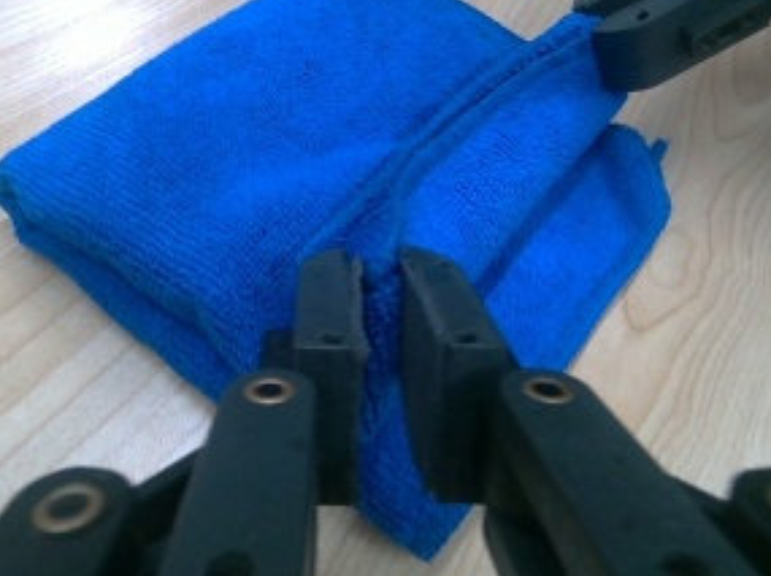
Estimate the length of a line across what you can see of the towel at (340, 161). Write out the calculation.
Actual size ≈ 13.7 cm
Opposite edges: (185, 41), (581, 348)
Size in the image = √((581 - 185)² + (348 - 41)²) = 501 px
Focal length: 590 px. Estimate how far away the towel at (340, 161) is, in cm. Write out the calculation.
Depth = focal length · actual size / size in the image = 590 · 13.7 / 501 = 16.1 cm
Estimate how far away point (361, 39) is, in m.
0.18
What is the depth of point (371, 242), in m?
0.12
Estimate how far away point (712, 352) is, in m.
0.16
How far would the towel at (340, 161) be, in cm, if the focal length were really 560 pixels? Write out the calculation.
Depth = focal length · actual size / size in the image = 560 · 13.7 / 501 = 15.3 cm
